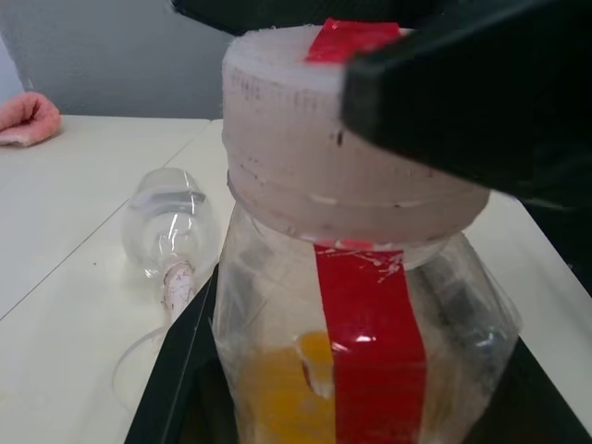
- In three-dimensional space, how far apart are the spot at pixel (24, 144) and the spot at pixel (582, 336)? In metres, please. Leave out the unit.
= 0.651
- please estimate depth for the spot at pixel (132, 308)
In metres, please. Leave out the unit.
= 0.245
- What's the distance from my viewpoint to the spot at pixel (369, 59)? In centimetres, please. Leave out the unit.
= 4.6
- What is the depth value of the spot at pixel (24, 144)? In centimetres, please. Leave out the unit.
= 49.9
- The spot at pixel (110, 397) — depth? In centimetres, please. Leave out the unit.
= 19.3
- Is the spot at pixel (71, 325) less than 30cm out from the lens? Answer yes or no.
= yes
